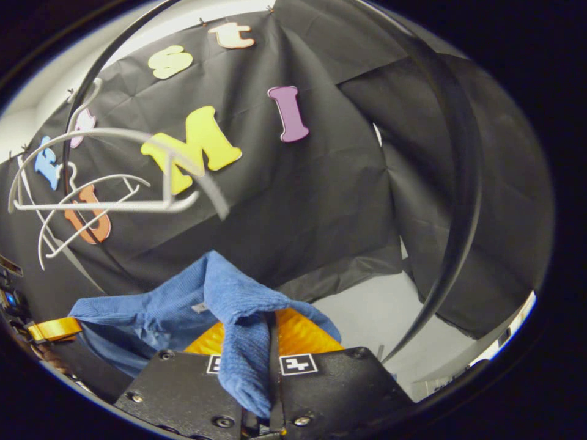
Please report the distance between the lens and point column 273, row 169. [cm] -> 75.4 cm
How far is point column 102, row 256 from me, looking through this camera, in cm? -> 58.4 cm
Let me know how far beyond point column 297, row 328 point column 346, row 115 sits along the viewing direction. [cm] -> 64.2 cm
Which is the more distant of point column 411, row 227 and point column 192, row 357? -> point column 411, row 227
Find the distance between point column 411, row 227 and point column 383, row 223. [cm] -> 18.4 cm
